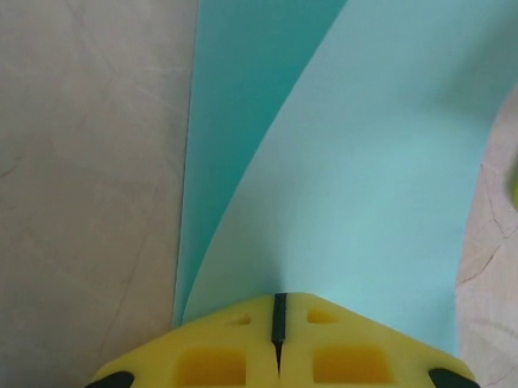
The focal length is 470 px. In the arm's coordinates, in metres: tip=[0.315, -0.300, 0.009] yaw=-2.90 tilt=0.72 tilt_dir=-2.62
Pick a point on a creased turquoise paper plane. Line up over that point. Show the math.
Creased turquoise paper plane: at (347, 209)
Where the gripper would land: (277, 319)
Offset right in the picture ≈ 0.014 m
Offset up in the picture ≈ 0.021 m
Picture right, in the arm's axes = (cos(yaw), sin(yaw)) = (cos(-2.90), sin(-2.90)) = (-0.971, -0.239)
Picture up, in the arm's axes = (-sin(yaw), cos(yaw)) = (0.239, -0.971)
Move = offset right * picture right + offset up * picture up = 0.014 * (-0.971, -0.239) + 0.021 * (0.239, -0.971) = (-0.009, -0.024) m
New position = tip + move = (0.315, -0.300) + (-0.009, -0.024) = (0.306, -0.324) m
Length of the move = sqrt((-0.009)^2 + (-0.024)^2) = 0.026 m
Lined up before the move (within 0.02 m)? 0.026 >= 0.02, so no
